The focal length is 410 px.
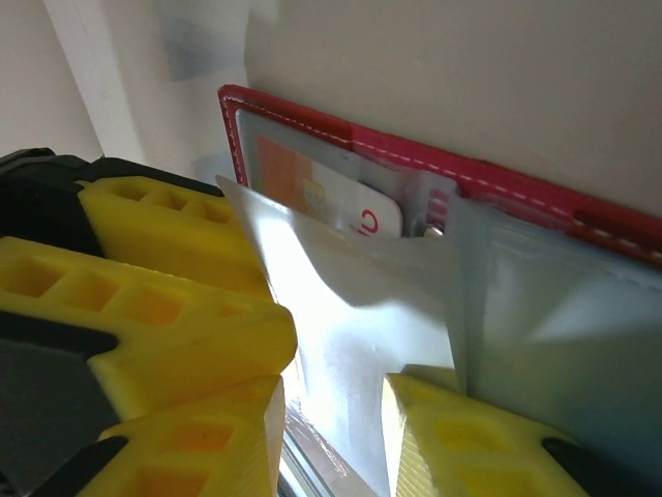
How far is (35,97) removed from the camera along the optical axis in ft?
1.57

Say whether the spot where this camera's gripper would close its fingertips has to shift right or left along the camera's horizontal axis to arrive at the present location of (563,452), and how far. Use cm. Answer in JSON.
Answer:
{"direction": "right", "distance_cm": 3.3}

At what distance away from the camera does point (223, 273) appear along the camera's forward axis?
0.11m

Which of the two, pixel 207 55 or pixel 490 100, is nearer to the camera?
pixel 490 100

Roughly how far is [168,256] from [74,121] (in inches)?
20.12

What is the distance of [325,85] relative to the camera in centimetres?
8.5

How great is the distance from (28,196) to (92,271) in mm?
44

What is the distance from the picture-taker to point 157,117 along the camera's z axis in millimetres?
219

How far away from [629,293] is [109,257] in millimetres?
120

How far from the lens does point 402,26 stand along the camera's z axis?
0.205 feet

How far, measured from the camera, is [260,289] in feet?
0.38

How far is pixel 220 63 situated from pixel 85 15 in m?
0.23

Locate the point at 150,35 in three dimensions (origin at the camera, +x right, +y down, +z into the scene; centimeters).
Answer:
(-7.7, -9.2, 17.4)

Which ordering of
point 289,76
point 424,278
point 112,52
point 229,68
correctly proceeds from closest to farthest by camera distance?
point 424,278, point 289,76, point 229,68, point 112,52

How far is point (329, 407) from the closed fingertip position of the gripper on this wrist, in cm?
4.3

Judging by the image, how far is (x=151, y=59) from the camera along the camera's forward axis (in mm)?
187

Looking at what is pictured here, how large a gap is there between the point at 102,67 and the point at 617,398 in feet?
1.17

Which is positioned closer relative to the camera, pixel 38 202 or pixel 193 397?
pixel 193 397

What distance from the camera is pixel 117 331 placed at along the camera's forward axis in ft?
0.24

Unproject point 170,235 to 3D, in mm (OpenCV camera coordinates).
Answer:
(-43, -4, 111)

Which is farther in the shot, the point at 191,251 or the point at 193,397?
the point at 191,251

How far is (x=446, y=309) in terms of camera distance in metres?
0.07

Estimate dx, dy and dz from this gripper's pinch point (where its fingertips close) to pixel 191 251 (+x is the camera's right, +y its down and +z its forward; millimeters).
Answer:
(-39, -33, 18)

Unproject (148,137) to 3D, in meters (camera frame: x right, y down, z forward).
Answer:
(-0.116, -0.072, 0.260)

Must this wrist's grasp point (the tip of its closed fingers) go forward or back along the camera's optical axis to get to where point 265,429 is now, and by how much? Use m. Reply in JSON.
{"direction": "back", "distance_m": 0.024}

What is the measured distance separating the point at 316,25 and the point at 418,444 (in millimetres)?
78

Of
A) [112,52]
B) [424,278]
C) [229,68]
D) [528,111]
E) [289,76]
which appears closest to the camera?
[528,111]
